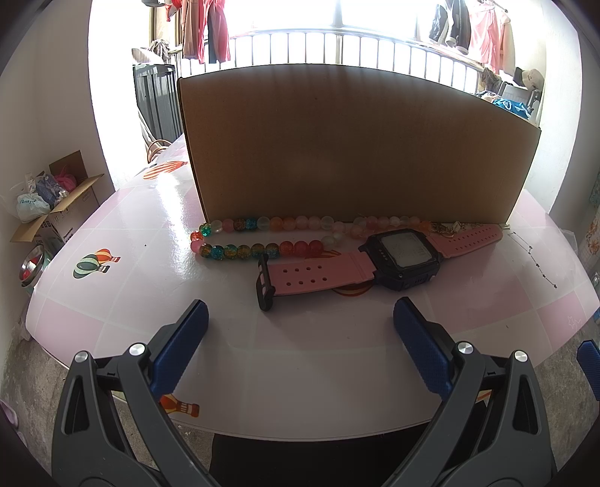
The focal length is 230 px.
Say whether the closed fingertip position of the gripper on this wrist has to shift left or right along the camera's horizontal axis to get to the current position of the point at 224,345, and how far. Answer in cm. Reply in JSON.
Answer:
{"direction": "left", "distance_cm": 3.7}

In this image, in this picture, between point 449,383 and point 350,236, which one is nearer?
point 449,383

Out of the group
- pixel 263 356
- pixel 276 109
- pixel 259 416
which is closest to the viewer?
pixel 259 416

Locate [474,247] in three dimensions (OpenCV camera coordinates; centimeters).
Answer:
(14.4, 0.3, 15.1)

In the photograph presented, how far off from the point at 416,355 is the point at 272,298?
0.074m

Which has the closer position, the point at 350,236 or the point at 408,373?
the point at 408,373

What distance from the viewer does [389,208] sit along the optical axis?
16.5cm

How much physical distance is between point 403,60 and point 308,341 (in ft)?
6.714

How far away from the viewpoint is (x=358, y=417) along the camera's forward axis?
75 mm

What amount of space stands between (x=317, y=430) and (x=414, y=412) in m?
0.044

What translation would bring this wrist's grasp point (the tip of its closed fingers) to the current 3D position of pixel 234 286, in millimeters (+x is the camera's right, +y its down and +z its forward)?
(-39, -9, 0)

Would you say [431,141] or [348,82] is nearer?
[348,82]

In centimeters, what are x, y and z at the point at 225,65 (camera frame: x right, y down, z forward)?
(-61.6, -145.4, 138.4)

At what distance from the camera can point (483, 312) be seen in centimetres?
11.0

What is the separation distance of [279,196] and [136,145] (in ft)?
2.941

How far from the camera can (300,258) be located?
0.478ft

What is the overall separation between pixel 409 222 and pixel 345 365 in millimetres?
123

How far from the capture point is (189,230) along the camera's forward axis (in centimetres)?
17.1

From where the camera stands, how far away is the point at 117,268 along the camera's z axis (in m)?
0.135

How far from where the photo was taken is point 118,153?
0.588 m

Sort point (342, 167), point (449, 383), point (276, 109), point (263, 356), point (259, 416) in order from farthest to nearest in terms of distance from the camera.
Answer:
point (342, 167), point (276, 109), point (263, 356), point (259, 416), point (449, 383)

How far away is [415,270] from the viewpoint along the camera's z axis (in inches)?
4.78

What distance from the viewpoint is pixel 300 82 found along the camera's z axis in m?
0.108

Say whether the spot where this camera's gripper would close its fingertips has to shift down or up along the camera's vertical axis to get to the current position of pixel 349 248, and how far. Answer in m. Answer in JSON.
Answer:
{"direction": "up", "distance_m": 0.031}

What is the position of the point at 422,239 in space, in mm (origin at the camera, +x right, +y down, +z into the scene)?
(82, -2, 140)

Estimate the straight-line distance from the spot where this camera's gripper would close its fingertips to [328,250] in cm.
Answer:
3.9

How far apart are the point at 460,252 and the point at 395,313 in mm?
87
